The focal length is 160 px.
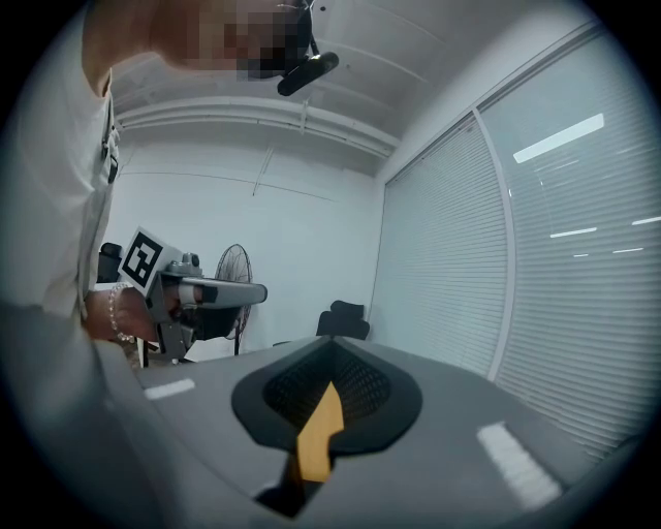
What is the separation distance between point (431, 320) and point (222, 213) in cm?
204.8

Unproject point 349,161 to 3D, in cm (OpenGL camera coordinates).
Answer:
(21.8, 127.3, -178.8)

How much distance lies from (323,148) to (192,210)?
1.736m

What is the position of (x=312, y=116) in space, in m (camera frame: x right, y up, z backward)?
(-0.190, 1.370, -1.151)

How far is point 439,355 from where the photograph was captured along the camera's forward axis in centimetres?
63.8

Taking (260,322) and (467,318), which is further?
(260,322)

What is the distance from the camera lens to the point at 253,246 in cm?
149.6

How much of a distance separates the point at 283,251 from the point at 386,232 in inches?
40.83

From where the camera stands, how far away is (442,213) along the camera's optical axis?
0.803 m

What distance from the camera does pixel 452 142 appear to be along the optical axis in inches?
27.92

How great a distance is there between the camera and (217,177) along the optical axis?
1.435 m

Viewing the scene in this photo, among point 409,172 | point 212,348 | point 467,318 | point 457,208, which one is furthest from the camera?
point 212,348

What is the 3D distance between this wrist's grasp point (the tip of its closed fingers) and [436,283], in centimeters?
90.4

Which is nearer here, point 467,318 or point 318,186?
point 467,318

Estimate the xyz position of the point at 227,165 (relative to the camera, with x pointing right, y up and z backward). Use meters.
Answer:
(-1.233, 1.126, -1.464)

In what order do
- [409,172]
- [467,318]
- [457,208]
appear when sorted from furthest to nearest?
[409,172] > [457,208] > [467,318]

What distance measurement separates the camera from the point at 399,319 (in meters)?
1.021

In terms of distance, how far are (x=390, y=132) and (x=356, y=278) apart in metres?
1.813

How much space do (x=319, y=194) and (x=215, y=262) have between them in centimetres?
134.5

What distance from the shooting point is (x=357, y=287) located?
168.7cm

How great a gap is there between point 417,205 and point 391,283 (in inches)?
24.96

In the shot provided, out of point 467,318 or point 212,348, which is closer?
point 467,318

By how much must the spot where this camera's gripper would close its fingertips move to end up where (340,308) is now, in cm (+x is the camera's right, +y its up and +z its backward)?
(8.7, -43.1, -145.7)

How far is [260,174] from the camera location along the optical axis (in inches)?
60.84

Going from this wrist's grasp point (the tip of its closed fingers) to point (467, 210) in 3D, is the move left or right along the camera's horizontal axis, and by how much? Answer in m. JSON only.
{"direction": "right", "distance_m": 0.703}

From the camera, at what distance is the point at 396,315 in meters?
1.065

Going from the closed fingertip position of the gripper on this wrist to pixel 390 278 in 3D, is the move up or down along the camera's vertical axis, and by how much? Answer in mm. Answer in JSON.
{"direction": "down", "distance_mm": 86}
